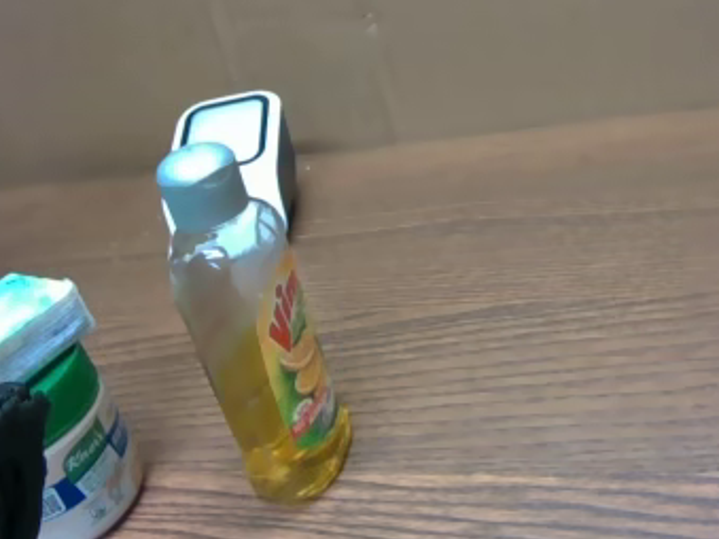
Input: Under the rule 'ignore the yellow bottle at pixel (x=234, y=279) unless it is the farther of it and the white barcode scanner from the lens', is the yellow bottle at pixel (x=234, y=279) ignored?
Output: yes
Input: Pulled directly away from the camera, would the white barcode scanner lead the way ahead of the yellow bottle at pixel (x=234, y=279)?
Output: yes
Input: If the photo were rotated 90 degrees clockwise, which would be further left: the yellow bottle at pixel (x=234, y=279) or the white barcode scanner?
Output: the yellow bottle
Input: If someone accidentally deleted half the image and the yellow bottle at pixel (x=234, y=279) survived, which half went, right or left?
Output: right
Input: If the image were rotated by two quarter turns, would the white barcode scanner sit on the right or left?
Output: right
